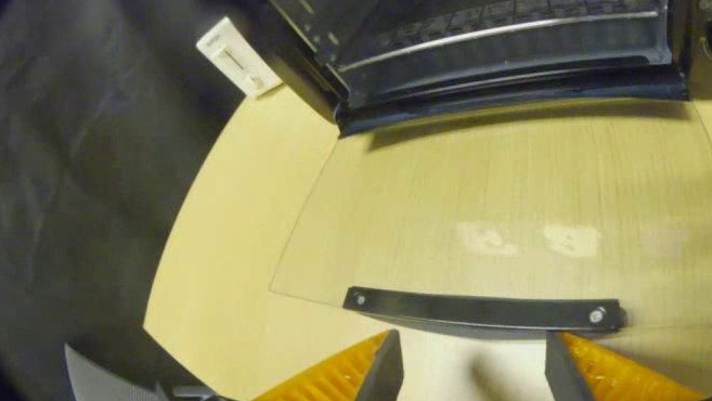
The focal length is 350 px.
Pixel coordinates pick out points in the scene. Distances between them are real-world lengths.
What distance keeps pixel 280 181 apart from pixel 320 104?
11.1 cm

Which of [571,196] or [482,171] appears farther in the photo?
[482,171]

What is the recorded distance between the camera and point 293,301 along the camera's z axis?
0.857 ft

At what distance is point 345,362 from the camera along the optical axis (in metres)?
0.12

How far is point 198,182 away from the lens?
50.3 centimetres

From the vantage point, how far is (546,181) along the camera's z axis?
19.1 centimetres

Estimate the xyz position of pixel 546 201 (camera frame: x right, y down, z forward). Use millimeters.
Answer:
(110, 0, 185)

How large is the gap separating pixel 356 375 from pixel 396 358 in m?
0.03

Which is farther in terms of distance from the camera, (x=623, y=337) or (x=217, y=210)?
(x=217, y=210)

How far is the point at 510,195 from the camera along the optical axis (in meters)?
0.20

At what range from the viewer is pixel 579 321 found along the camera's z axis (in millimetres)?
123

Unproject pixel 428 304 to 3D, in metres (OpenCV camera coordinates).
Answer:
(0.035, 0.061, 0.174)

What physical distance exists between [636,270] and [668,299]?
0.084 ft

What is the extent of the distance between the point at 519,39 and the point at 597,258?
167mm

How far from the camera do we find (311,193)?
31.4 centimetres

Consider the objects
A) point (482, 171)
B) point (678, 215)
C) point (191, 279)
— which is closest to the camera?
point (678, 215)

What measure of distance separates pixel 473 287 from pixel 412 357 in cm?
5.9

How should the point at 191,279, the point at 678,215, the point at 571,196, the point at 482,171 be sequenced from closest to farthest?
the point at 678,215 → the point at 571,196 → the point at 482,171 → the point at 191,279

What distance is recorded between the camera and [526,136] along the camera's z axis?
217mm

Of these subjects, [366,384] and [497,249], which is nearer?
[366,384]

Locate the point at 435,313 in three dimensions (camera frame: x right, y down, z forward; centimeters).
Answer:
(3.7, 6.6, 16.8)

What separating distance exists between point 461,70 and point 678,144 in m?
0.16

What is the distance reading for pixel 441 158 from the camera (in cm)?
24.9
